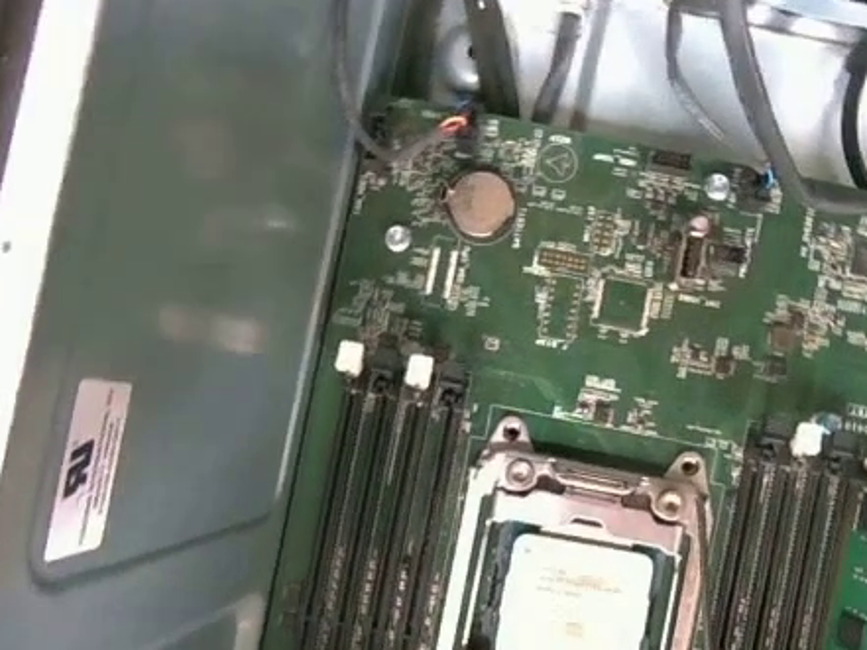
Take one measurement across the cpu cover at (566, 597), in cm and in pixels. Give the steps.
Real size ≈ 7.7 cm
Opposite edges: (448, 576), (696, 620)
Size in pixels = √((696 - 448)² + (620 - 576)²) = 252 px
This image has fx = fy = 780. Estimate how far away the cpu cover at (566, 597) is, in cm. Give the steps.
Depth = focal length × real size / size in pixels = 780 × 7.7 / 252 = 23.8 cm
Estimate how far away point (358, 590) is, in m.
0.238
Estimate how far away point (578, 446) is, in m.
0.241
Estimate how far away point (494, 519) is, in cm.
23.4
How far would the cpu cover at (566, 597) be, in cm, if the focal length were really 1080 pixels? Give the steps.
Depth = focal length × real size / size in pixels = 1080 × 7.7 / 252 = 33.0 cm
